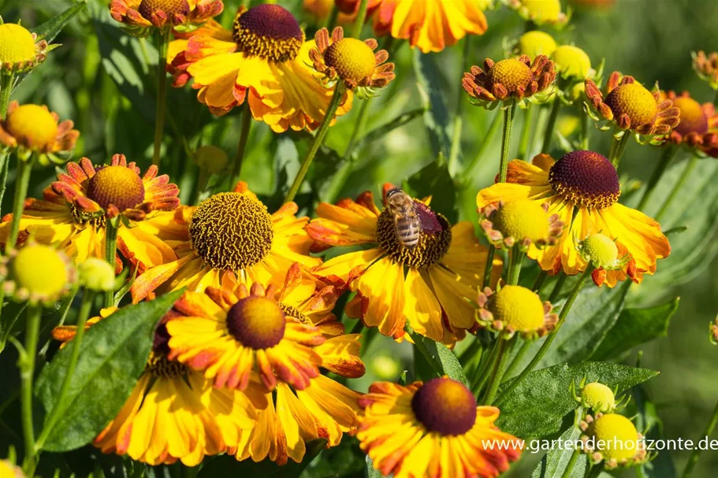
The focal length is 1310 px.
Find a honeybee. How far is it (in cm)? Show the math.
Pixel: (403, 217)
Opposite edges: (394, 187), (414, 246)
Apparent size = √((414 − 394)² + (246 − 187)²) = 62 px
Actual size ≈ 1.4 cm
Distance = focal length × actual size / apparent size = 1310 × 1.4 / 62 = 29.6 cm
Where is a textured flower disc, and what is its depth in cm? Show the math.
Pixel: (231, 231)
Opposite edges: (189, 227), (273, 235)
Apparent size = √((273 − 189)² + (235 − 227)²) = 84 px
Actual size ≈ 1.9 cm
Distance = focal length × actual size / apparent size = 1310 × 1.9 / 84 = 29.6 cm
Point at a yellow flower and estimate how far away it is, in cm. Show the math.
Pixel: (590, 214)
Opposite edges: (508, 165), (664, 257)
Apparent size = √((664 − 508)² + (257 − 165)²) = 181 px
Actual size ≈ 4.2 cm
Distance = focal length × actual size / apparent size = 1310 × 4.2 / 181 = 30.4 cm
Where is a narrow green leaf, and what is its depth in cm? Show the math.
Pixel: (100, 372)
Opposite edges: (43, 448), (177, 290)
Apparent size = √((177 − 43)² + (448 − 290)²) = 207 px
Actual size ≈ 4.0 cm
Distance = focal length × actual size / apparent size = 1310 × 4.0 / 207 = 25.3 cm
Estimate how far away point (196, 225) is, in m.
0.295
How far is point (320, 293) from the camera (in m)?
0.285
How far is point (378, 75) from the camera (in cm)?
29.6
